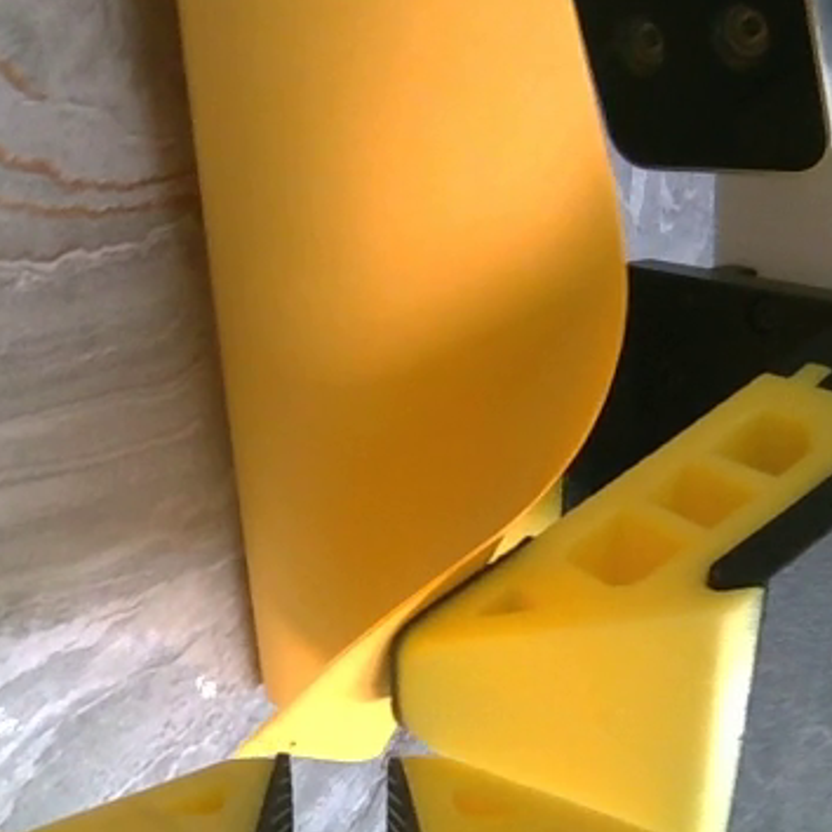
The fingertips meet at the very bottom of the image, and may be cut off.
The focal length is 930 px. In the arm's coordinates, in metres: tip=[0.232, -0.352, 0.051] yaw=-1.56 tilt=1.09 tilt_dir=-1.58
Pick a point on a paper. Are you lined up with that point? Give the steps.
Paper: pixel (386, 247)
Spot straight below the gripper: (49, 688)
Offset right in the image ≈ 0.024 m
Offset up in the image ≈ 0.051 m
Image right, in the arm's axes = (cos(yaw), sin(yaw)) = (cos(-1.56), sin(-1.56)) = (0.011, -1.000)
Image up, in the arm's axes = (-sin(yaw), cos(yaw)) = (1.000, 0.011)
Move = offset right × image right + offset up × image up = 0.024 × (0.011, -1.000) + 0.051 × (1.000, 0.011) = (0.051, -0.023) m
Target = tip + move = (0.232, -0.352) + (0.051, -0.023) = (0.283, -0.375) m
Length of the move = √(0.051² + (-0.023)²) = 0.056 m
Lined up (within 0.02 m)? 0.056 ≥ 0.02, so no
